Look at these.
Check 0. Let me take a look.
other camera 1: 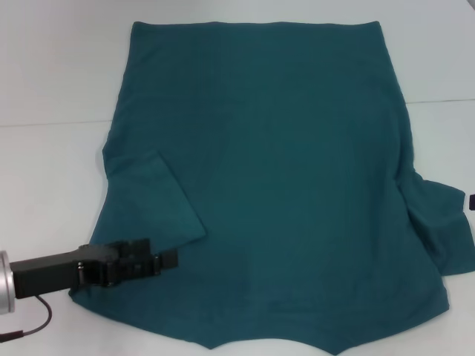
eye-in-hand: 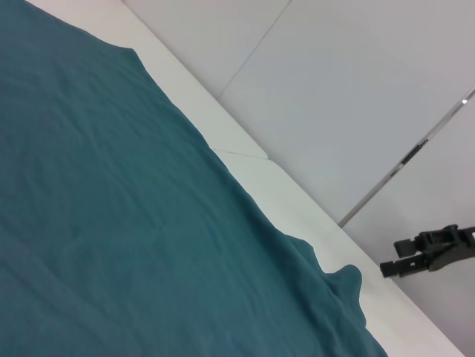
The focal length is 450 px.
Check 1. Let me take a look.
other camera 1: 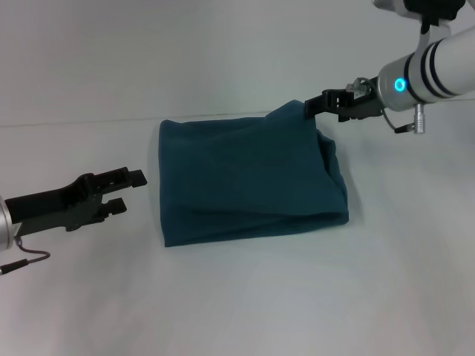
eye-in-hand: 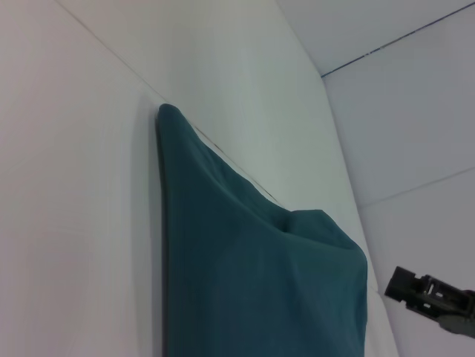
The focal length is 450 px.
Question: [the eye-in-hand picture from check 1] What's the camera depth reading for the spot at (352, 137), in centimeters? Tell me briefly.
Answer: It's roughly 101.4 cm from the lens.

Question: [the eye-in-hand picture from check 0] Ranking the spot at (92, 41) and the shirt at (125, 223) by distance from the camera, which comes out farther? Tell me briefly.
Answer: That would be the spot at (92, 41).

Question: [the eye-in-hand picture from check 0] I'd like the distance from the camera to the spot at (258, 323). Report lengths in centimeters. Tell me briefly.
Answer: 40.1 cm from the camera.

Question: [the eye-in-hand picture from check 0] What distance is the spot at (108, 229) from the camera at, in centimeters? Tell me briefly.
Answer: Maybe 36.4 cm.

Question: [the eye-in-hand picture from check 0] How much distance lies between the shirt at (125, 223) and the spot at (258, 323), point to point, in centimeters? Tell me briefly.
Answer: Approximately 14.6 cm.

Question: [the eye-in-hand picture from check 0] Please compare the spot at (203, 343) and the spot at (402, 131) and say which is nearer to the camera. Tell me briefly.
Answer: Closer: the spot at (203, 343)

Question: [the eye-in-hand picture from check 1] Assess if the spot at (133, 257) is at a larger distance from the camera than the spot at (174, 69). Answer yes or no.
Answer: no

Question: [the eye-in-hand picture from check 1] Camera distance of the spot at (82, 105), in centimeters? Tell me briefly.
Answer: About 28.3 cm.

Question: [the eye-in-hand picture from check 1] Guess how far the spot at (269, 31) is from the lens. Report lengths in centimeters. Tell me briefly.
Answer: Approximately 80.3 cm.

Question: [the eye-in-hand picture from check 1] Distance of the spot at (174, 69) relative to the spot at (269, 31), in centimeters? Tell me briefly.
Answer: Close to 43.7 cm.

